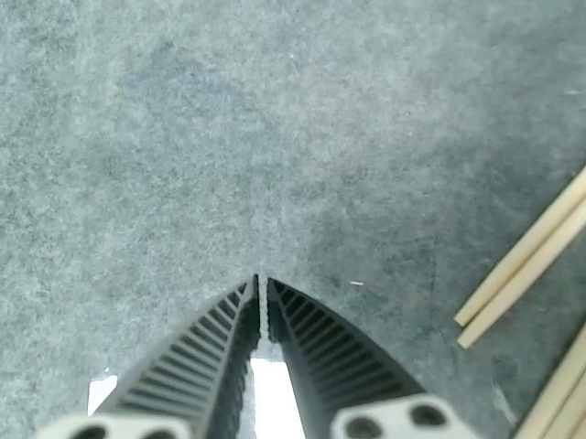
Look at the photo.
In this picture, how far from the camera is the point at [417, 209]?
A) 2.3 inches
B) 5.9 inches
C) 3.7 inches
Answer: B
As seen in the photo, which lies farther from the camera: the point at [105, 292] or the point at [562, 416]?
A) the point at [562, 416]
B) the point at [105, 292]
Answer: B
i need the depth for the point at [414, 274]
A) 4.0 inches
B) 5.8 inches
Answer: B
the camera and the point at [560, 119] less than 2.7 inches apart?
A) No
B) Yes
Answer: A
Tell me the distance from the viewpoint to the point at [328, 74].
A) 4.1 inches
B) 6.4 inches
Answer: B
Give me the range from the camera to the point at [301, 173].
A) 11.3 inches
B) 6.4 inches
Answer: B
